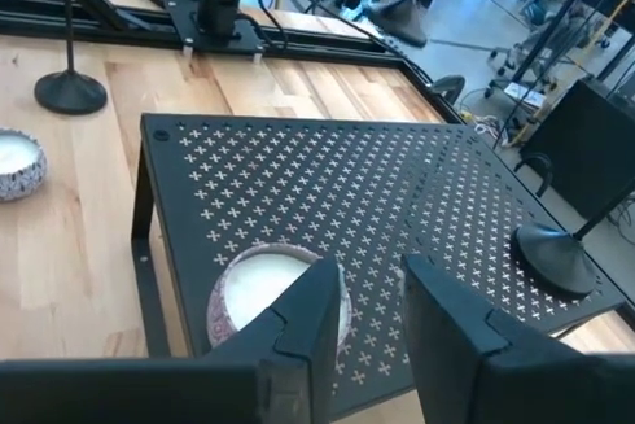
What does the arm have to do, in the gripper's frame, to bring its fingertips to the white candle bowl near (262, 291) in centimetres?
The fingertips need to go 4.2 centimetres to the left, 4.7 centimetres down and 6.4 centimetres forward.
